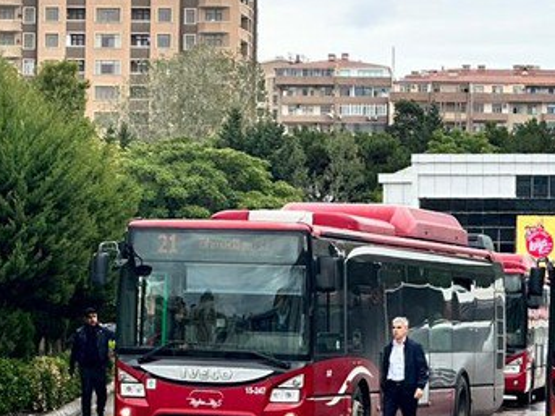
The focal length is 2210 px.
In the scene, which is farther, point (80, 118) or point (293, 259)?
point (80, 118)

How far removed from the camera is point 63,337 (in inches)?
1480

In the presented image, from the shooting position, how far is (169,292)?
27394 millimetres

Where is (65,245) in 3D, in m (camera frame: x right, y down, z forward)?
(-3.22, 0.57, 33.64)

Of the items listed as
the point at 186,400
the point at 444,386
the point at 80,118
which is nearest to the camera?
the point at 186,400

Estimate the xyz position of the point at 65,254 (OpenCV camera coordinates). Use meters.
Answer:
(-3.25, 0.72, 33.89)

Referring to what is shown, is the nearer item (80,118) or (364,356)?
(364,356)

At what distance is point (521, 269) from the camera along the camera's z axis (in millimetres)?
47440

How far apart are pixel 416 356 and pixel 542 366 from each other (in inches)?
1020

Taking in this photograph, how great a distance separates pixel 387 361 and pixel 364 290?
7.91ft

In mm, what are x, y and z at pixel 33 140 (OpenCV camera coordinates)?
(-3682, -1023, 33409)

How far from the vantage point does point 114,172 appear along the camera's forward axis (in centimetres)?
3872

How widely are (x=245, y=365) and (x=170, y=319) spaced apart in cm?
115

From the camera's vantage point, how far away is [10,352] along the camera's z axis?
3372 centimetres

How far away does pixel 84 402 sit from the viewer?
33.4 meters

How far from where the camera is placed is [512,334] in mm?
47318

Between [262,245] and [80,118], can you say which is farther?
[80,118]

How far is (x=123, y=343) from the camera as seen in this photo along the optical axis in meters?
27.4

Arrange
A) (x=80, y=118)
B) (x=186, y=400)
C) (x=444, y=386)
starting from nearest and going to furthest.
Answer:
1. (x=186, y=400)
2. (x=444, y=386)
3. (x=80, y=118)

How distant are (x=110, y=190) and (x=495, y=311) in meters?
6.83

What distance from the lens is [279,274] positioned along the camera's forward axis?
27.1 m

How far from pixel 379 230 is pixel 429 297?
200cm

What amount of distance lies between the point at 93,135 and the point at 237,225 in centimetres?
1159
